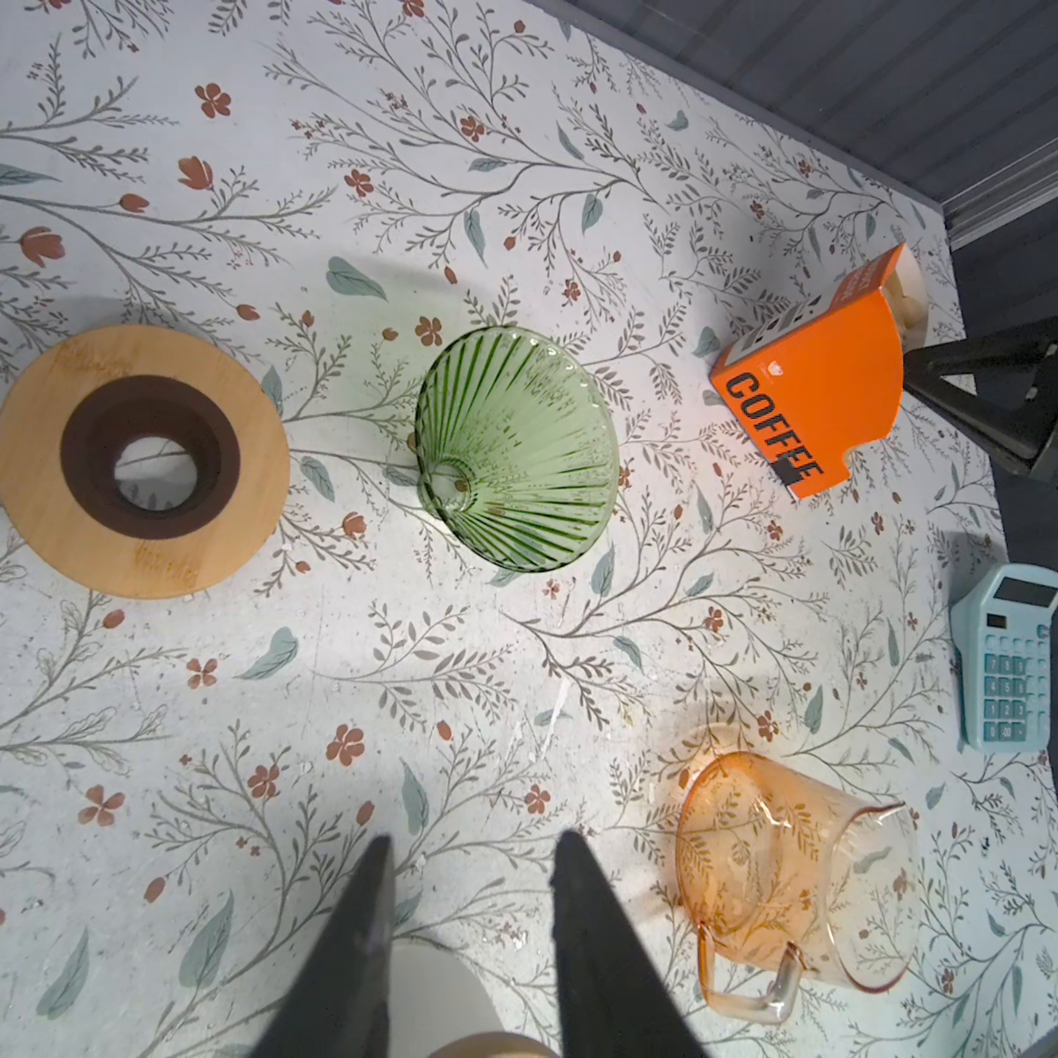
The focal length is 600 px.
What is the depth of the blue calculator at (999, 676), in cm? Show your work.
Physical span ~ 14.7 cm
Endpoints: (989, 752), (1014, 564)
Span in the image = sqrt((1014 - 989)**2 + (752 - 564)**2) = 190 px
Distance from the camera = focal length * physical span / span in the image = 600 * 14.7 / 190 = 46.4 cm
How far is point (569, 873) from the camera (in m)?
0.085
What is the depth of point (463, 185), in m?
0.349
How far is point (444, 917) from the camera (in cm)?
27.4
